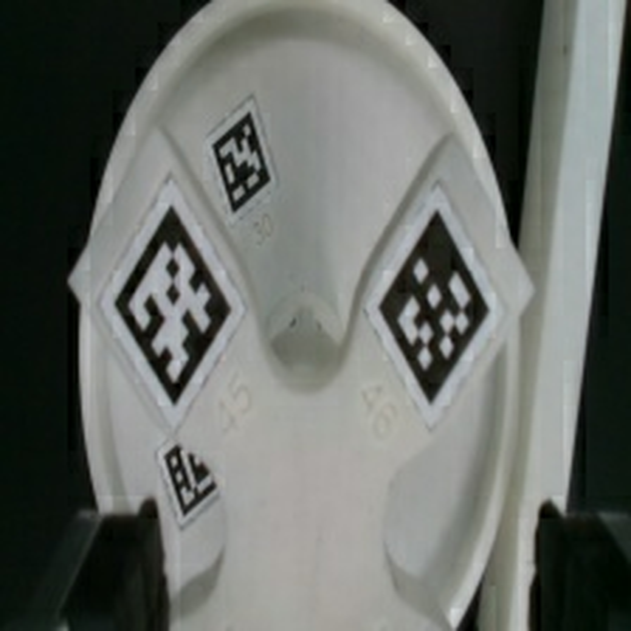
| camera-to-surface at (347, 207) distance | 21 cm |
| distance camera to the surface at (376, 38) | 20 cm |
| the surface at (347, 207) → the surface at (494, 409) length | 9 cm |
| line length the surface at (345, 466) to the surface at (274, 71) | 13 cm |
| nearer the camera, the surface at (274, 71) or the surface at (345, 466) | The surface at (345, 466) |
| the surface at (218, 35) camera depth | 20 cm |
| depth reading for the surface at (494, 409) | 22 cm |
| lens-to-surface at (223, 488) distance | 11 cm |
